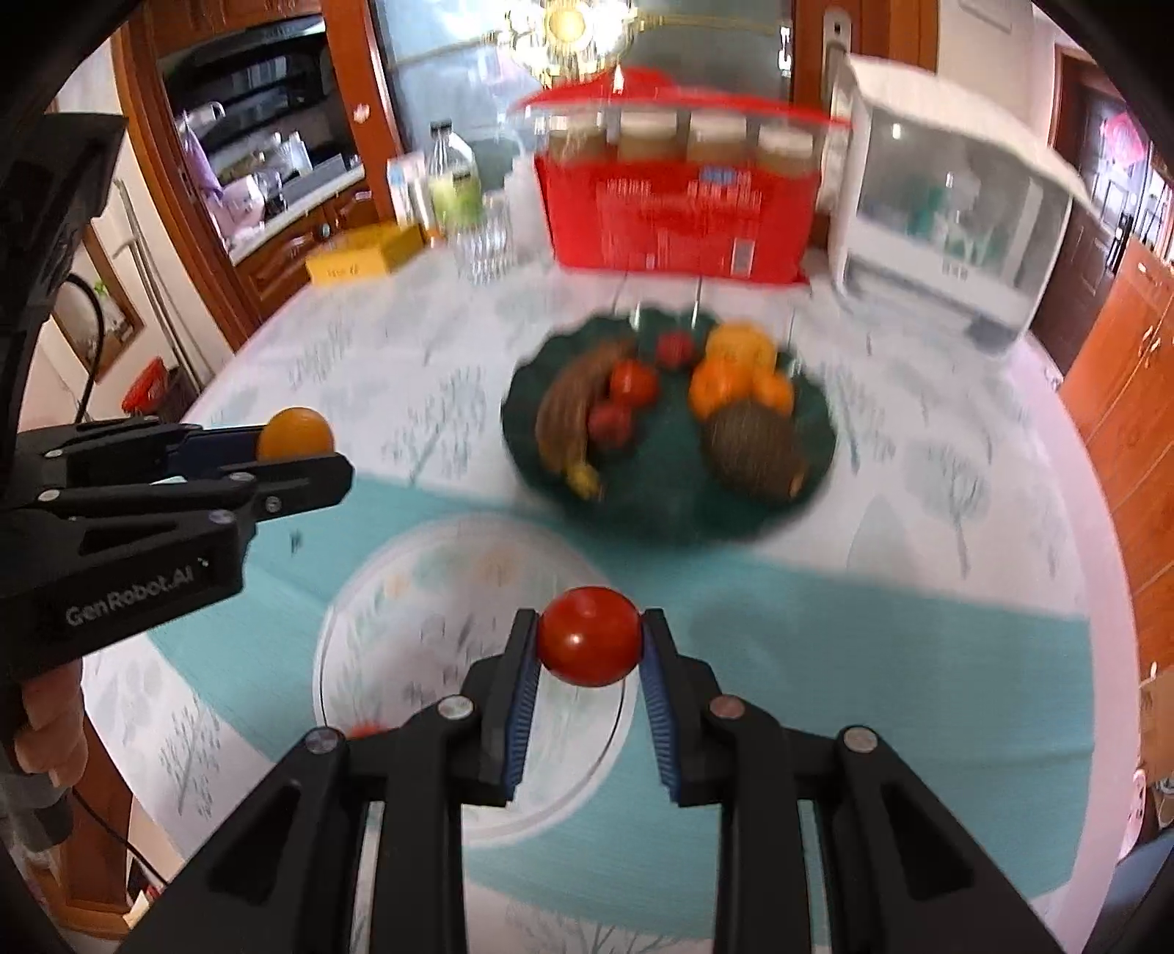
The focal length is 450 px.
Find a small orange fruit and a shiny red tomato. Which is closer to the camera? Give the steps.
Small orange fruit: at (295, 432), depth ≈ 13.0 cm
Shiny red tomato: at (588, 634), depth ≈ 10.6 cm
Depths: 10.6 < 13.0
Closer: shiny red tomato
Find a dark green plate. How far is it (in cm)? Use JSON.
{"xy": [662, 494], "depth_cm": 28.2}
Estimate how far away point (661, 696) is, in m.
0.09
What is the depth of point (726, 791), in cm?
6.2
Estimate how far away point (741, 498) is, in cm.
26.3
